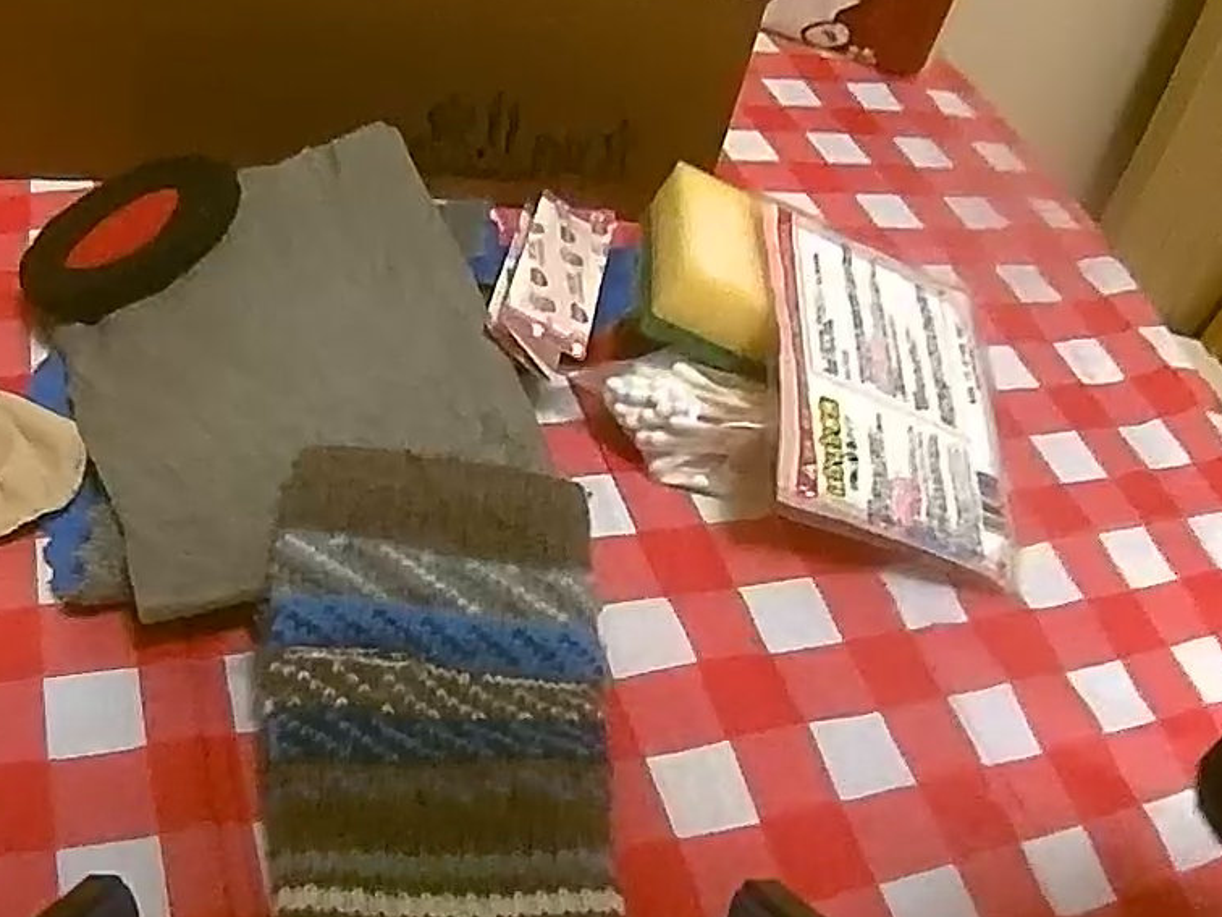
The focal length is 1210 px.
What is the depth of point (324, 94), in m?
0.454
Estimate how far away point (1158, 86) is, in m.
1.029
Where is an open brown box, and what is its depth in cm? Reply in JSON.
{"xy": [311, 47], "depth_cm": 43.5}
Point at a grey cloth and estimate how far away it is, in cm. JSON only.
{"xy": [294, 371], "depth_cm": 38.1}
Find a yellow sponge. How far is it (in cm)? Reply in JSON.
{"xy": [707, 257], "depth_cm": 40.7}
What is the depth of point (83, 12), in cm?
41.6
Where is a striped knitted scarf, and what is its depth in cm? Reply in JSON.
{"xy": [440, 710], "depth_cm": 32.5}
